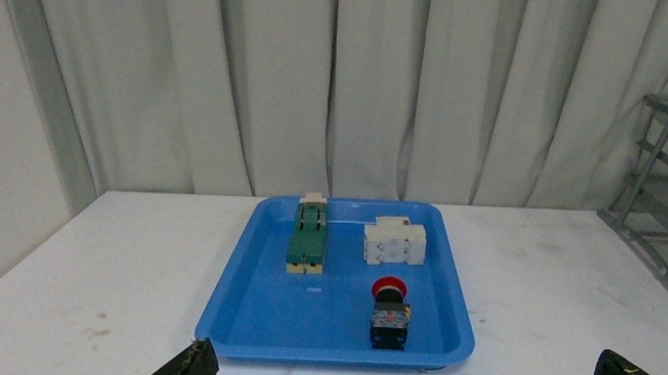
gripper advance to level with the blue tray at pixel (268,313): 32.9cm.
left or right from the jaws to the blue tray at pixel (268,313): Left.
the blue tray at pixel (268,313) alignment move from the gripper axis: Left by 10.3cm, down by 24.8cm.
